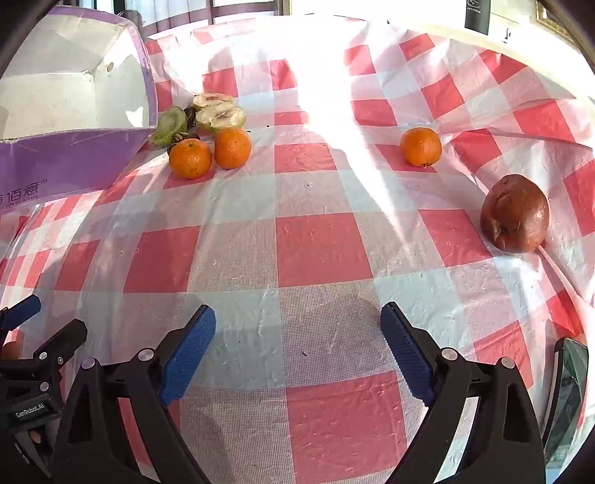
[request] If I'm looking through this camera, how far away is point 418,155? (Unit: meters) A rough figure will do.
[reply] 0.19 meters
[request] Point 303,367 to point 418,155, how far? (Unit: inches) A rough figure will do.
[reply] 8 inches
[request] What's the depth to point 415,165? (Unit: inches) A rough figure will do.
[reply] 8 inches
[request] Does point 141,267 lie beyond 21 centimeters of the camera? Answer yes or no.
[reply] No
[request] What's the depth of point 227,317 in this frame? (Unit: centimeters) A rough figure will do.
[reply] 12 centimeters
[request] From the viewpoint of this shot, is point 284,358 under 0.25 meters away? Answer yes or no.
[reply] Yes
